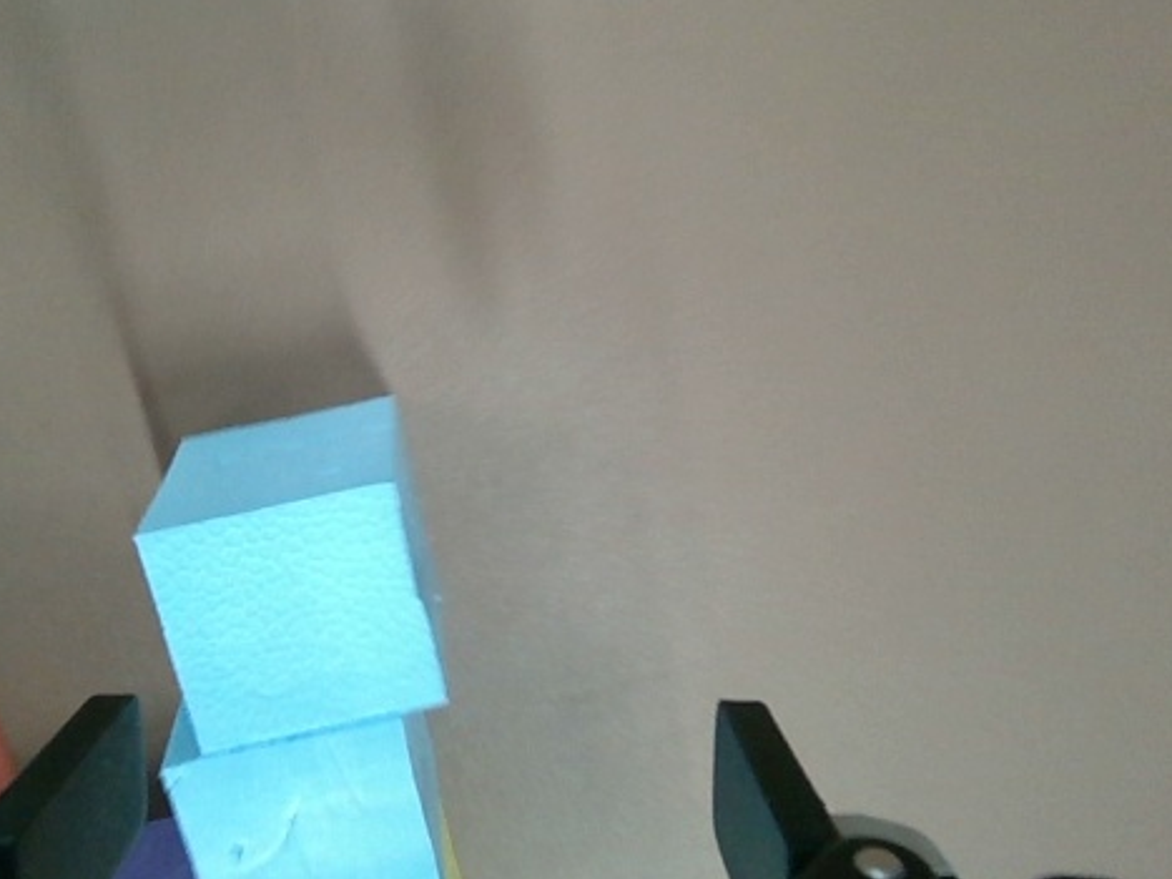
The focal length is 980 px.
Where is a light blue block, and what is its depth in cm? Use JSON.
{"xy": [312, 842], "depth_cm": 23.3}
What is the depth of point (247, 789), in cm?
22.7
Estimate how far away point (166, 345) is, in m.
0.257
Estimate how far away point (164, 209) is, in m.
0.247
